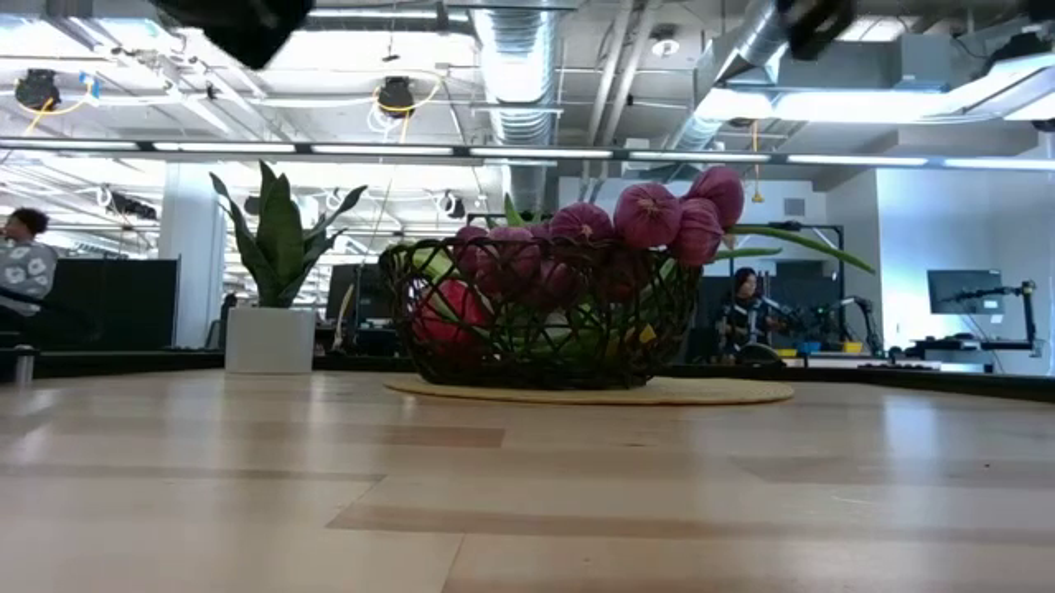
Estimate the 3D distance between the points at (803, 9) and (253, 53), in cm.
33.9
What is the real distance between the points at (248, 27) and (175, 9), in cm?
8.0
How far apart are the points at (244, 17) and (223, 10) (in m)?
0.008
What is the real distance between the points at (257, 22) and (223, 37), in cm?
3.1
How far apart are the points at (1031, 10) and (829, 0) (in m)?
0.145
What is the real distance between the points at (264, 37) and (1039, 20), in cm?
49.2
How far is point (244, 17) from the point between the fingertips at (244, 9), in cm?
0.3
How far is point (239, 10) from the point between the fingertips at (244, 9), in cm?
0.3
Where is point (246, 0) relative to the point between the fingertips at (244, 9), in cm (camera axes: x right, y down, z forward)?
0.2, -0.2, -0.3
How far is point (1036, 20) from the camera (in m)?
0.344
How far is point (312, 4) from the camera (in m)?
0.334
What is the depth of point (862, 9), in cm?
29.9
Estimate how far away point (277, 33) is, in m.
0.332
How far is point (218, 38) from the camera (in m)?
0.310
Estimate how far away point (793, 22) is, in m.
0.327
